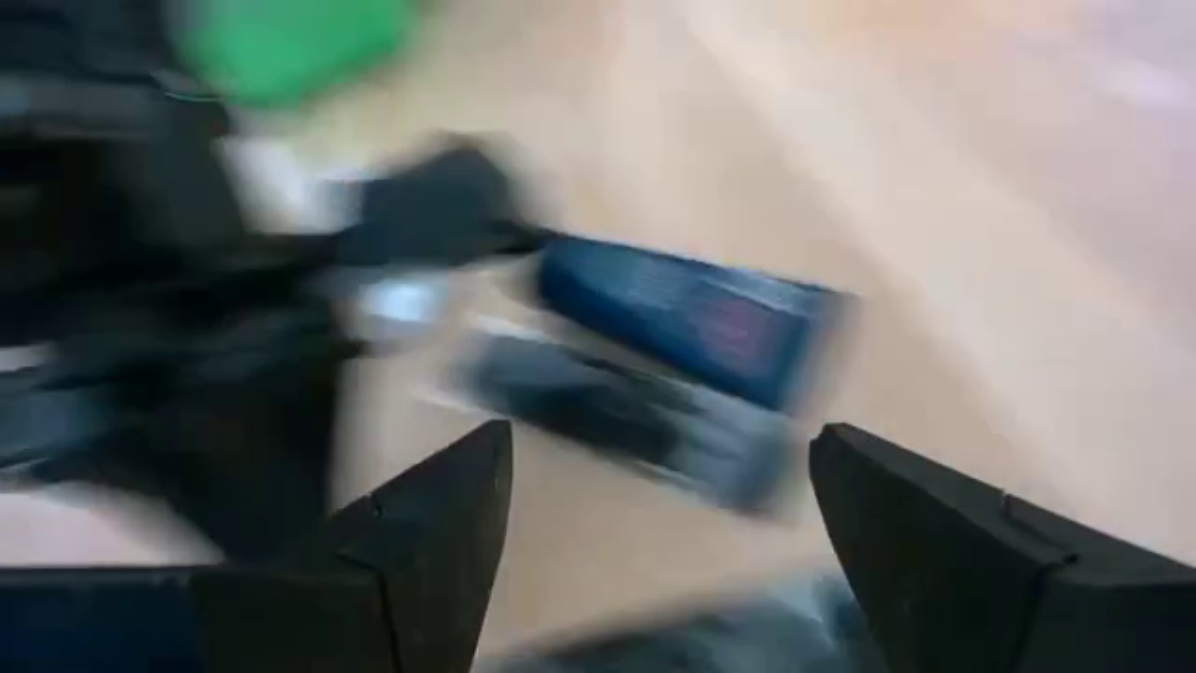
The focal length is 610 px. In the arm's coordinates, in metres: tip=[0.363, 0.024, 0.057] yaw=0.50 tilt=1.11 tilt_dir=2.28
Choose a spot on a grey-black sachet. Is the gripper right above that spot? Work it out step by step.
Grey-black sachet: pixel (617, 415)
Spot straight below the gripper: (731, 559)
Error right in the image ≈ -0.028 m
Error up in the image ≈ 0.046 m
Image right, in the arm's axes = (cos(yaw), sin(yaw)) = (cos(0.50), sin(0.50)) = (0.878, 0.479)
Image up, in the arm's axes = (-sin(yaw), cos(yaw)) = (-0.479, 0.878)
Move = error right · image right + error up · image up = -0.028 · (0.878, 0.479) + 0.046 · (-0.479, 0.878) = (-0.047, 0.027) m
Goal = tip + move = (0.363, 0.024) + (-0.047, 0.027) = (0.316, 0.051) m
Length of the move = √((-0.047)² + 0.027²) = 0.054 m
Lined up (within 0.02 m)? 0.054 ≥ 0.02, so no
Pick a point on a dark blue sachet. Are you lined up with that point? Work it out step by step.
Dark blue sachet: pixel (692, 324)
Spot straight below the gripper: (731, 559)
Error right in the image ≈ 0.000 m
Error up in the image ≈ 0.065 m
Image right, in the arm's axes = (cos(yaw), sin(yaw)) = (cos(0.50), sin(0.50)) = (0.878, 0.479)
Image up, in the arm's axes = (-sin(yaw), cos(yaw)) = (-0.479, 0.878)
Move = error right · image right + error up · image up = 0.000 · (0.878, 0.479) + 0.065 · (-0.479, 0.878) = (-0.031, 0.057) m
Goal = tip + move = (0.363, 0.024) + (-0.031, 0.057) = (0.332, 0.081) m
Length of the move = √((-0.031)² + 0.057²) = 0.065 m
Lined up (within 0.02 m)? 0.065 ≥ 0.02, so no
